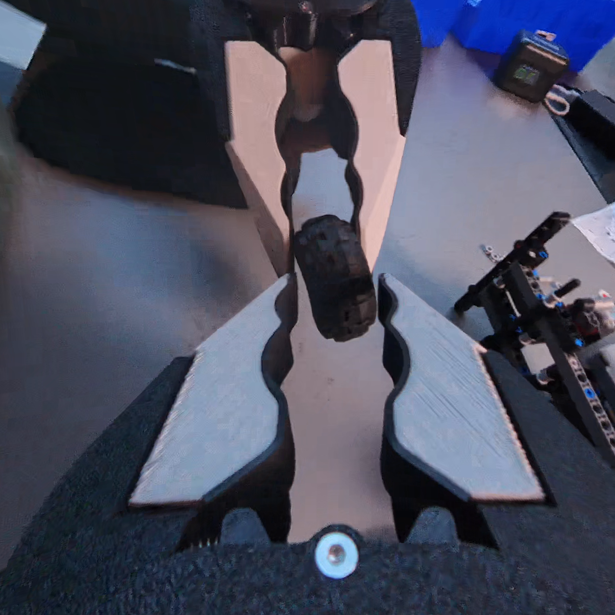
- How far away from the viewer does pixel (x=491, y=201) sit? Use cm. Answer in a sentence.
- Measured from the camera, pixel (x=491, y=201) is 36.0 centimeters away.
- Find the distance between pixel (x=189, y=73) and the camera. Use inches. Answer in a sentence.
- The distance between the lens and pixel (x=189, y=73) is 12.4 inches.
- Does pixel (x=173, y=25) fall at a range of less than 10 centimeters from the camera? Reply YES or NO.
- NO
